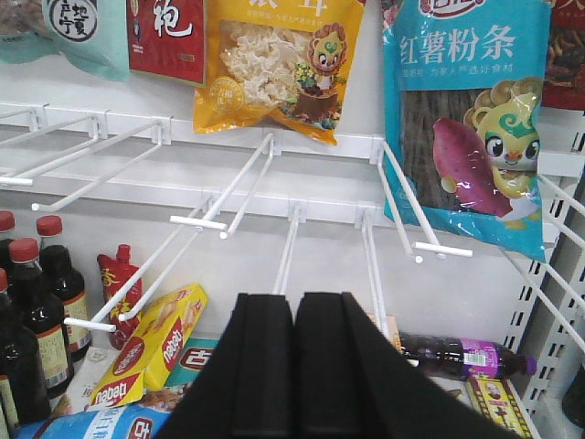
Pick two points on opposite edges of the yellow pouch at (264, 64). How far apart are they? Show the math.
Physical size: about 16.1 cm
Edge pixels: (208, 60), (348, 72)
Size in the image = sqrt((348 - 208)^2 + (72 - 60)^2) = 141 px
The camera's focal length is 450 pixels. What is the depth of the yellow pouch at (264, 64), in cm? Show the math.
Depth = focal length * physical size / size in the image = 450 * 16.1 / 141 = 51.4 cm
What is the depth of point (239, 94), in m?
0.51
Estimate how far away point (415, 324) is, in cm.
71.9
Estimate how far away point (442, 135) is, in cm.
48.7
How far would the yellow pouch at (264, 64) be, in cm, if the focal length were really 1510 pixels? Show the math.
Depth = focal length * physical size / size in the image = 1510 * 16.1 / 141 = 172.4 cm
